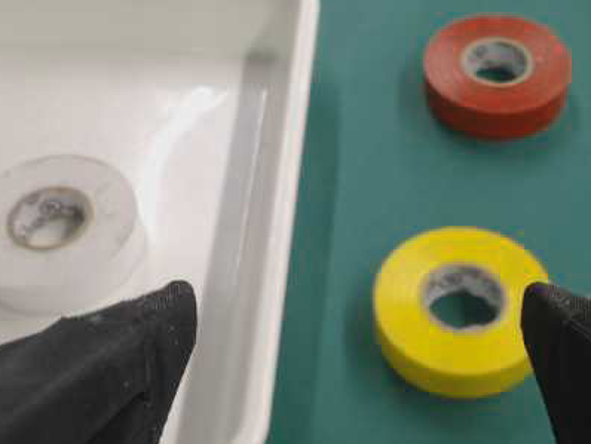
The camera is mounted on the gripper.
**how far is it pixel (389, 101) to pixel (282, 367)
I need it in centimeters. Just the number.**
16

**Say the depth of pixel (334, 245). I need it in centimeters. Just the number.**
43

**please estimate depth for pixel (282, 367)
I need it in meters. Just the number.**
0.39

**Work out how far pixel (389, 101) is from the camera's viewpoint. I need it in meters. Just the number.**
0.49

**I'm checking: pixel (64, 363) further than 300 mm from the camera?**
no

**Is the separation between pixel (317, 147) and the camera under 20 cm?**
no

